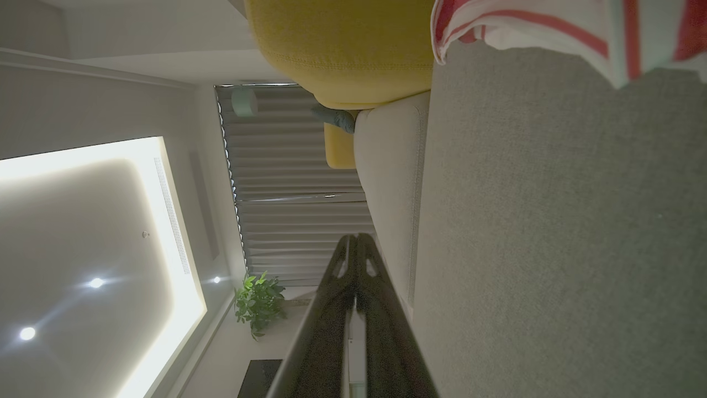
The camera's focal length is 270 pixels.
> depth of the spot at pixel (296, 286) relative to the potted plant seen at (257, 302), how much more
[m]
about 0.98 meters
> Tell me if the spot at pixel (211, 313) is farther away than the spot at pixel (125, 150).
yes
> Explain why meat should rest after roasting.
Resting lets the juices redistribute and thicken, so less is lost when the meat is sliced.
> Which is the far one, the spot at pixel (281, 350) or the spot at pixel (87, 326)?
the spot at pixel (281, 350)
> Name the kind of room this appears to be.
A living room.
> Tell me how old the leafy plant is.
Can't tell from the photo.
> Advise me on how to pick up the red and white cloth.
Pinch a loose fold of the fabric and lift it gently, since it is soft and will drape.
